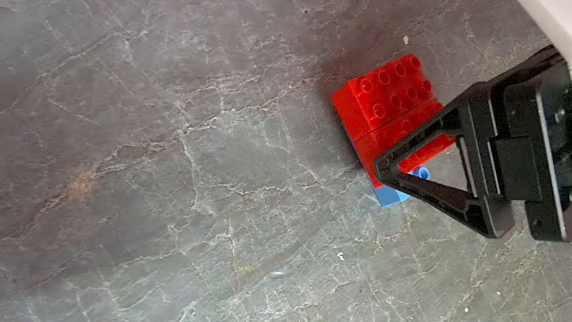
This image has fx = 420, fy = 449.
Horizontal centring check: should the red lego brick at (389,91) move left or right, with the camera held still? left
The gripper's maximum opening is 1 centimetre. Is the red lego brick at (389,91) narrow enough to go between the fingers? (Y/N) N
